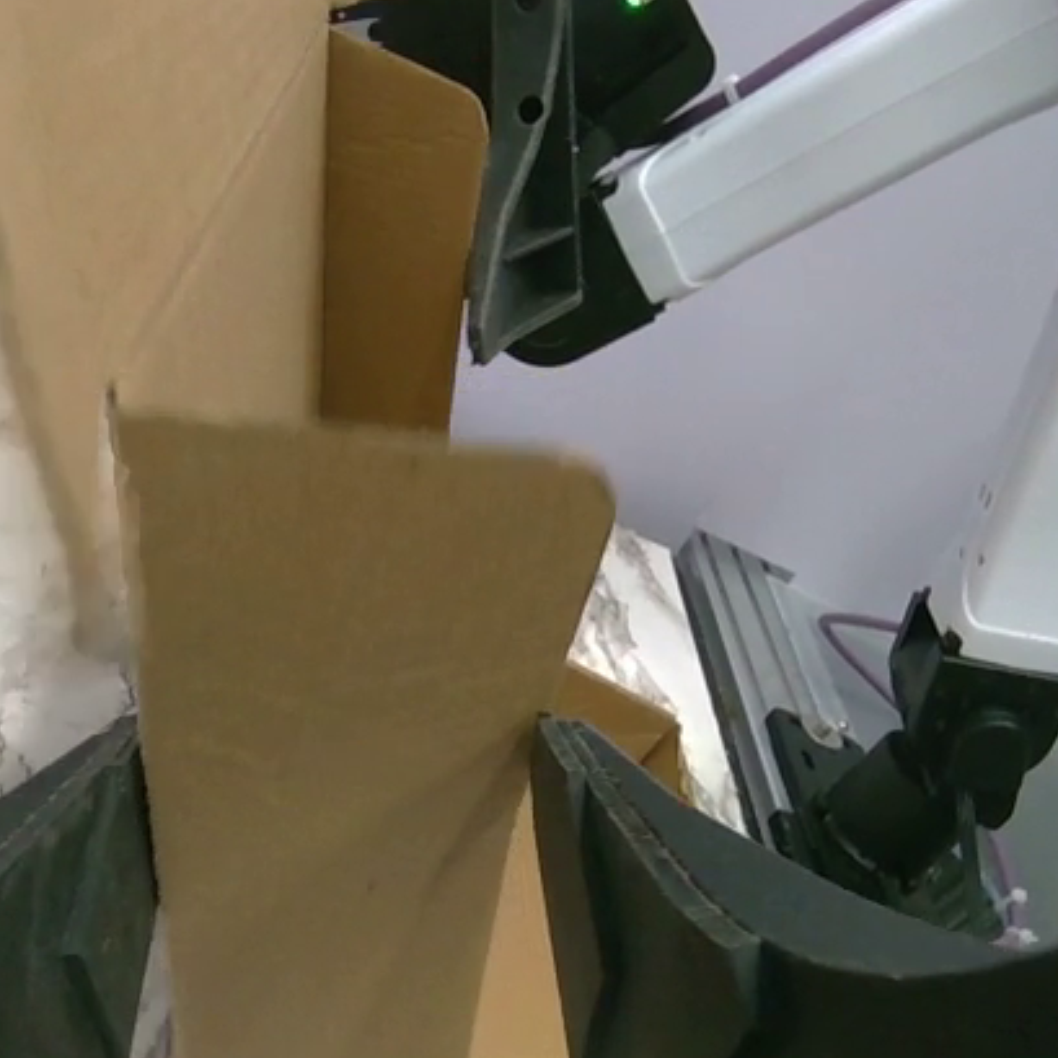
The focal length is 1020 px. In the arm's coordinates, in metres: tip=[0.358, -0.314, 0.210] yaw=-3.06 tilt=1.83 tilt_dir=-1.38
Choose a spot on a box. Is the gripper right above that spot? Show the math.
Box: at (288, 510)
Where the gripper would land: below the image
Gap right in the image: about -0.023 m
Gap up in the image: about -0.019 m (measured in the arm's xy plane; from this camera angle, the point appears above the landing spot)
Image right, in the arm's axes = (cos(yaw), sin(yaw)) = (cos(-3.06), sin(-3.06)) = (-0.997, -0.082)
Image up, in the arm's axes = (-sin(yaw), cos(yaw)) = (0.082, -0.997)
Move = gap right * image right + gap up * image up = -0.023 * (-0.997, -0.082) + (-0.019) * (0.082, -0.997) = (0.021, 0.021) m
New position = tip + move = (0.358, -0.314) + (0.021, 0.021) = (0.379, -0.293) m
Length of the move = sqrt(0.021^2 + 0.021^2) = 0.030 m
Lined up (within 0.02 m)? 0.030 >= 0.02, so no
